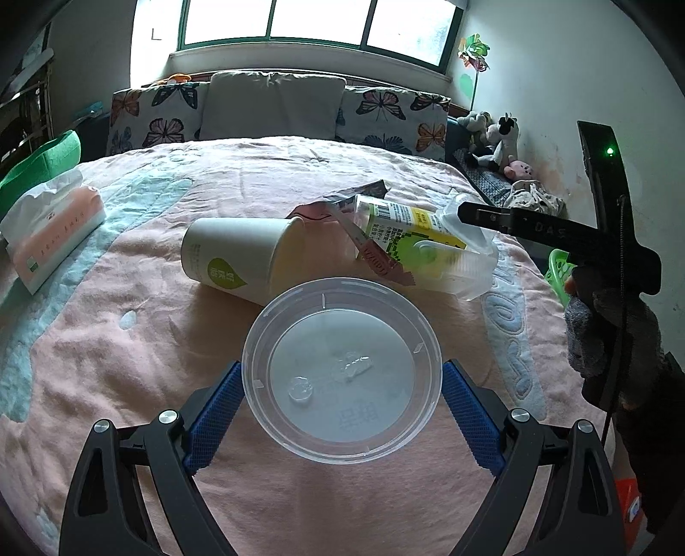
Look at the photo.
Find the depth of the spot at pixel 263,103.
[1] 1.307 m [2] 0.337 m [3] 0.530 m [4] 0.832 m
[4] 0.832 m
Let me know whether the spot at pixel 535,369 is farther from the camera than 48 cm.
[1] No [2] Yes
[1] No
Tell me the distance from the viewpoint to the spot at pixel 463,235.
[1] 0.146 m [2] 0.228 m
[2] 0.228 m
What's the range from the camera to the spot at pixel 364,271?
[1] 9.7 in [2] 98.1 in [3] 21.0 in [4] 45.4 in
[1] 9.7 in
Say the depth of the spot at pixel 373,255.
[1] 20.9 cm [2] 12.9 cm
[1] 20.9 cm
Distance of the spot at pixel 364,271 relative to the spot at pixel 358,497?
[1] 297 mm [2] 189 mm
[2] 189 mm
